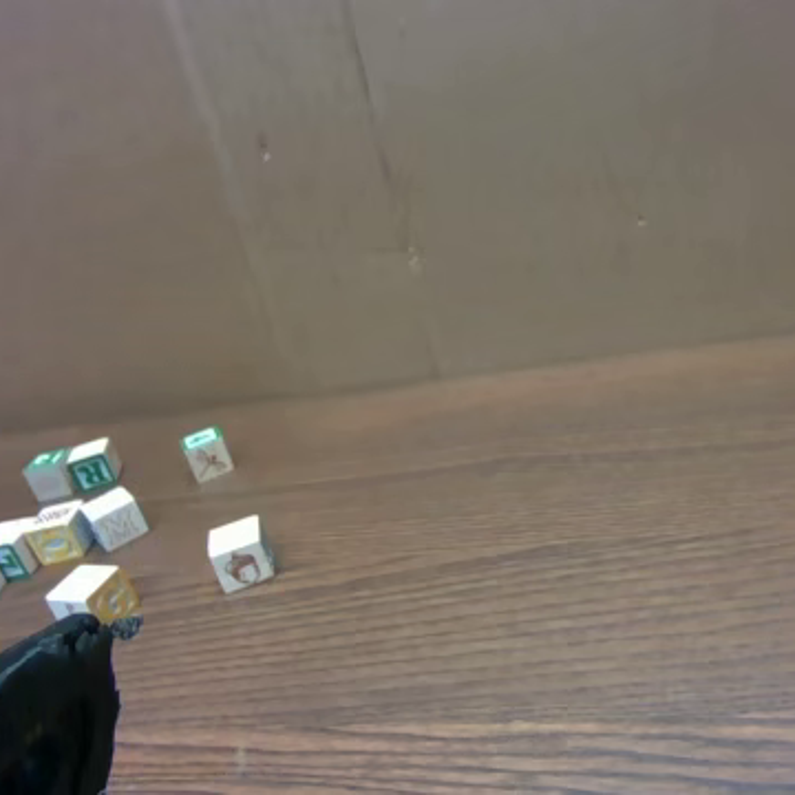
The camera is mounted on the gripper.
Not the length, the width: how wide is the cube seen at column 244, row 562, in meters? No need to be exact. Approx. 0.03 meters
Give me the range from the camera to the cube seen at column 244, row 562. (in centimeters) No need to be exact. Approx. 42 centimeters
